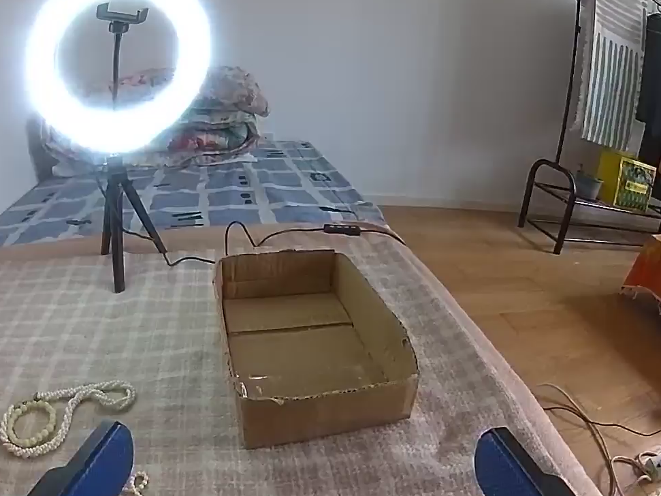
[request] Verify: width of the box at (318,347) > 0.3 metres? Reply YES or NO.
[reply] NO
